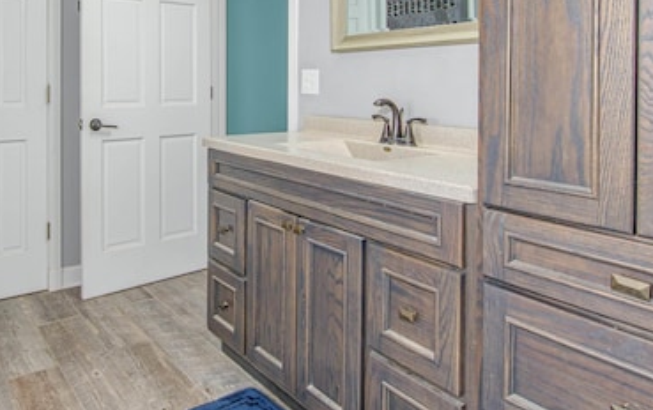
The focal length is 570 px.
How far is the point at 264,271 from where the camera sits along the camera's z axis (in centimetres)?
205

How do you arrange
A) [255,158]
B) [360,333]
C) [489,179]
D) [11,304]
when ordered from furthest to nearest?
[11,304], [255,158], [360,333], [489,179]

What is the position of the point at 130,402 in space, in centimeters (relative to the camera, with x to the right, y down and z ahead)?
(-72, 72, 209)

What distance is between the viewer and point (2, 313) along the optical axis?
2791 millimetres

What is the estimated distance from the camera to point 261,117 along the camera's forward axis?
4.24 m

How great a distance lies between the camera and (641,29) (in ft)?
3.57

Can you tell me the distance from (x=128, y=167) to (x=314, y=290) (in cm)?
175

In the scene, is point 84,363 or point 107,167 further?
point 107,167

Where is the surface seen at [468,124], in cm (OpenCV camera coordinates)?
(48, -28, 205)

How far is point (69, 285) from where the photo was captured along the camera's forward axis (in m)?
3.20

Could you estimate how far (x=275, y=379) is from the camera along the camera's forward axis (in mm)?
2046

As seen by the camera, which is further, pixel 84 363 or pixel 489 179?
pixel 84 363

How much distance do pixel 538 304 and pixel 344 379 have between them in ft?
2.22

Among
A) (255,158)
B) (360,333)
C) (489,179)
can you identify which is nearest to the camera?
(489,179)

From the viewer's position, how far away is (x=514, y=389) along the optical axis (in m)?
1.36

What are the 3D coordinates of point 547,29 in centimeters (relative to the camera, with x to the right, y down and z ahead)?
(45, -36, 122)

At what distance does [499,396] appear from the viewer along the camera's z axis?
1383 mm

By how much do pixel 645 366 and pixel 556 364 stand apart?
17 cm

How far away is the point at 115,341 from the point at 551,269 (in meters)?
1.97

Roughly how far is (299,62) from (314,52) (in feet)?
0.37

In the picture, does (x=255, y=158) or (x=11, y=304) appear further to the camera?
(x=11, y=304)

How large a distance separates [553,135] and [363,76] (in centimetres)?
131

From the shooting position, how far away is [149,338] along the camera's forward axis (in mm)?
2614
